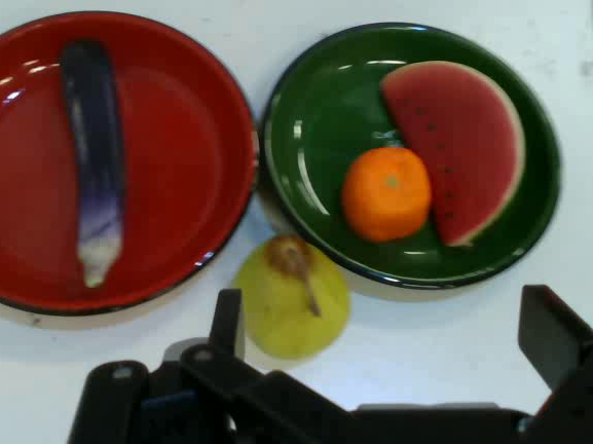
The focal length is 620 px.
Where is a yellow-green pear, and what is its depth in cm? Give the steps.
Position in the image: (292, 300)
Endpoints: (247, 256), (332, 341)
Size in pixels = √((332 - 247)² + (341 - 256)²) = 120 px
Physical size ≈ 7.5 cm
Distance = focal length · physical size / size in pixels = 620 · 7.5 / 120 = 38.8 cm
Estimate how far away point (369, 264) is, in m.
0.450
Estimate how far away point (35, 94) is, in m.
0.495
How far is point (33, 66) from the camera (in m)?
0.495
